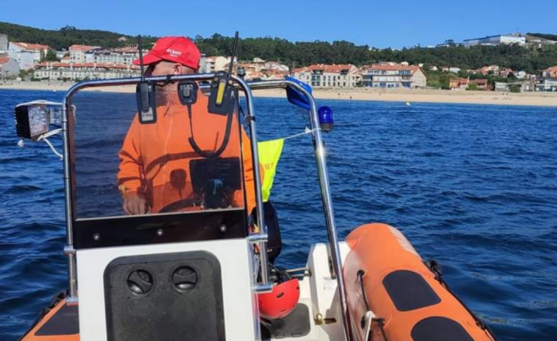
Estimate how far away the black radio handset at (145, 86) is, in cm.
230.1
